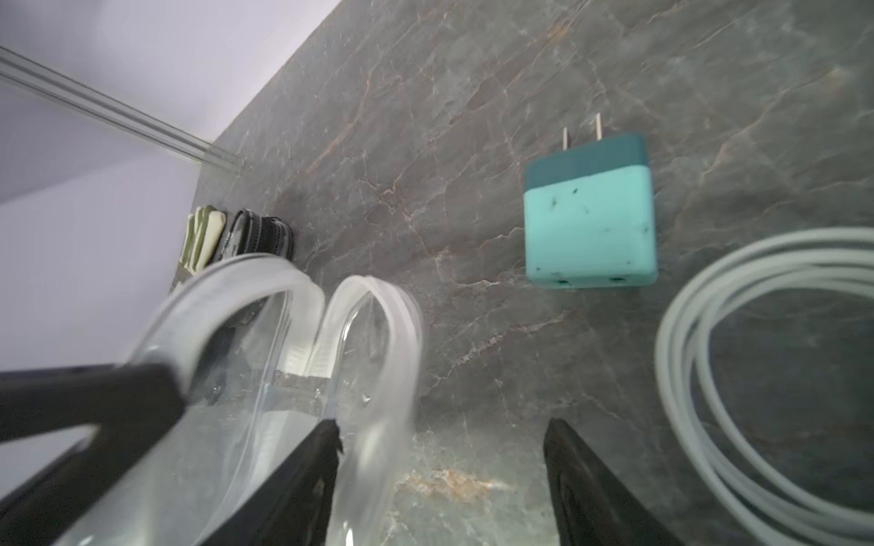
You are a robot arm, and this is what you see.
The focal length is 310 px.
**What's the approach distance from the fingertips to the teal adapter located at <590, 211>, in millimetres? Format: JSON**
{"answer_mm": 37}

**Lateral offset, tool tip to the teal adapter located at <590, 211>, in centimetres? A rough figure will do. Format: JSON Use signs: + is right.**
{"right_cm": 5}

